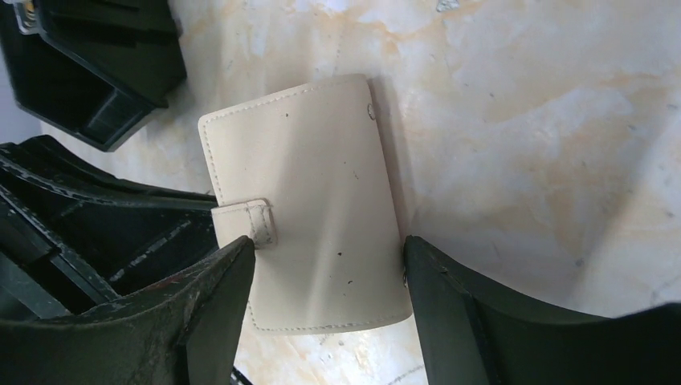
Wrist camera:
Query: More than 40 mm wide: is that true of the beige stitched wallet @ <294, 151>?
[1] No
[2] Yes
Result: [2]
